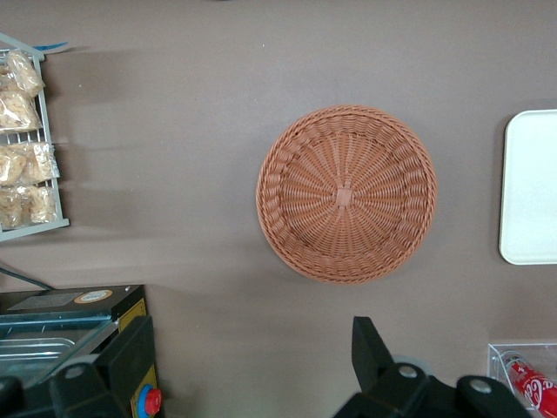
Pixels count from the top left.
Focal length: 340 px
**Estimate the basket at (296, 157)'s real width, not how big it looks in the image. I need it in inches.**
12

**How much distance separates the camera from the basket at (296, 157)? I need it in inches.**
23

